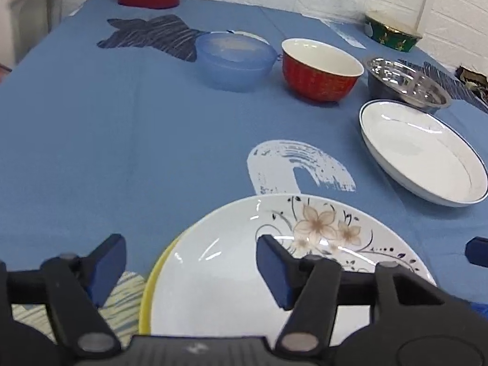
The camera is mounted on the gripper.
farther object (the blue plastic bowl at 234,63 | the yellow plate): the blue plastic bowl
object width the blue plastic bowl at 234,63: 9.0 cm
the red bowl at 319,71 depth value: 36.5 cm
